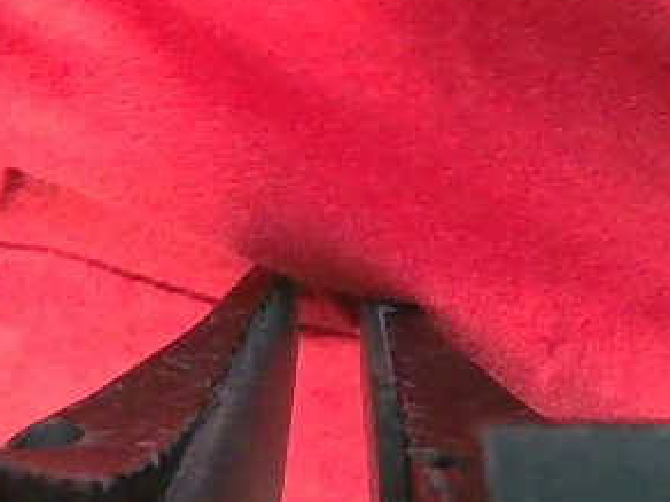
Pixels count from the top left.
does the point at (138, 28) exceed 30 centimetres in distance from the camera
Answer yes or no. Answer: No
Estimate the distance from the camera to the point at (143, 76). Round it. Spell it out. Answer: Eleven centimetres
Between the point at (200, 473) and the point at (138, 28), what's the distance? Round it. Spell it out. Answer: Six centimetres
